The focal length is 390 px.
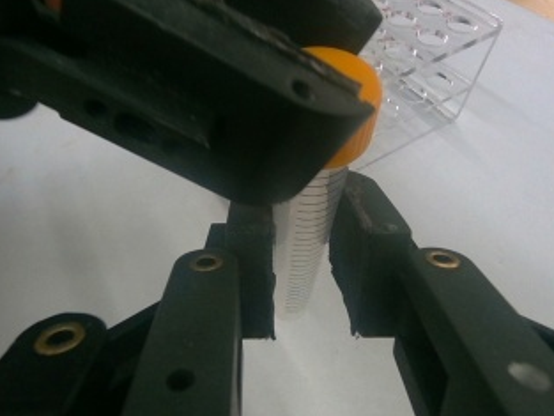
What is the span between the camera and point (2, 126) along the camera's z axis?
26.9cm

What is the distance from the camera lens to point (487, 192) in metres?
0.237

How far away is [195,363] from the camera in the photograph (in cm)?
5.1

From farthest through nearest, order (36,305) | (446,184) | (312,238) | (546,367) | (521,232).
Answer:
1. (446,184)
2. (521,232)
3. (36,305)
4. (312,238)
5. (546,367)

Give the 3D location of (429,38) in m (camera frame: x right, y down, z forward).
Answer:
(0.085, -0.094, 0.213)

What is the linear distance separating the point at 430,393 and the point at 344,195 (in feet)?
0.142

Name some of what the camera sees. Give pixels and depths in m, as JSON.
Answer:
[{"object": "orange cap", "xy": [370, 85], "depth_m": 0.077}]

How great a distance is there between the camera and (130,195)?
23.5 cm

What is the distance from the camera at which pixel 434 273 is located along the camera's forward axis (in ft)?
0.228

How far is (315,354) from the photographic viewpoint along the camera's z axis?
180mm

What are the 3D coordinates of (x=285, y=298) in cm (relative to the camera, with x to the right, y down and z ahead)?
(0.3, 2.7, 11.6)

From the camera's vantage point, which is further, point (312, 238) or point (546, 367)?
point (312, 238)

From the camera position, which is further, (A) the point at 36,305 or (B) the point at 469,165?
(B) the point at 469,165

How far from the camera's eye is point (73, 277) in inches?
7.98

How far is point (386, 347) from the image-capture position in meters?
0.182

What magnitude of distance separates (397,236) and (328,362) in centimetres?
12.2

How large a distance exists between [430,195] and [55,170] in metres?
0.237

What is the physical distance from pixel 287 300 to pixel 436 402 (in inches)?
2.25
